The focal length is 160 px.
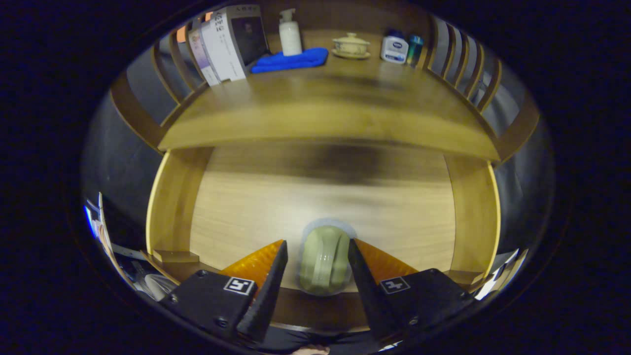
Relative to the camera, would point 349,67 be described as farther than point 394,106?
Yes

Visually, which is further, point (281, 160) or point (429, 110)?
point (281, 160)

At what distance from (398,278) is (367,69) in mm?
337

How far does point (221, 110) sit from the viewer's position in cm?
16.5

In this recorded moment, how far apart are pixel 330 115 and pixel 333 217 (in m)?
0.148

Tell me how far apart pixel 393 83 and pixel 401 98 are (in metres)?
0.059

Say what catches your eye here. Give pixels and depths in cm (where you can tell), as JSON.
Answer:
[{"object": "lidded bowl", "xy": [351, 46]}, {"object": "pump bottle", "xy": [290, 34]}, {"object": "folded cloth", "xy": [291, 60]}, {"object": "drawer", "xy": [172, 207]}, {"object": "countertop", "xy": [326, 113], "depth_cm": 14.7}, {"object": "small jar", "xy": [324, 259]}]

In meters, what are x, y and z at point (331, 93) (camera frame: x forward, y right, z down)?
(0.166, 0.014, -0.121)

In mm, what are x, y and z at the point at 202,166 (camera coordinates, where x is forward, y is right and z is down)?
(255, -238, -30)

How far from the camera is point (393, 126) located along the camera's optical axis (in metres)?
0.138

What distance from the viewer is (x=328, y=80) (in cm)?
18.4

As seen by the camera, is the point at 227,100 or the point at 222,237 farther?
the point at 222,237

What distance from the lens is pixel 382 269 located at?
0.273 ft

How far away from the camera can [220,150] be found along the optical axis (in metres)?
0.281

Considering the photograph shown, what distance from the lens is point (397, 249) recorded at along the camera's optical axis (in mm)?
182

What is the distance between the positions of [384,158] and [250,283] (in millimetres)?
257

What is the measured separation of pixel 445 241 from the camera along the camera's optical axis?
17.4cm

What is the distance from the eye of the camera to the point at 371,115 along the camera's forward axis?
0.145 m
